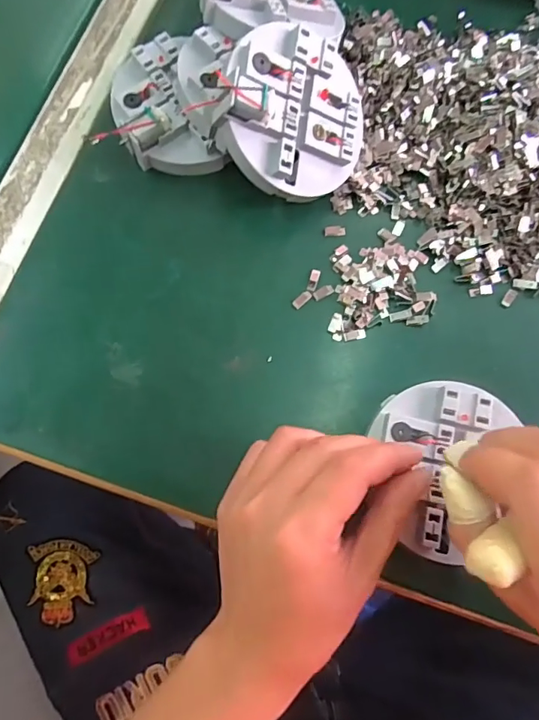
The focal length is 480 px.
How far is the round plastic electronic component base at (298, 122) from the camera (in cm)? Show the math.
Endpoints: (289, 22), (290, 201)
Actual size ≈ 11.2 cm
Size in the image = √((290 - 289)² + (201 - 22)²) = 179 px
Depth = focal length · actual size / size in the image = 480 · 11.2 / 179 = 30.0 cm
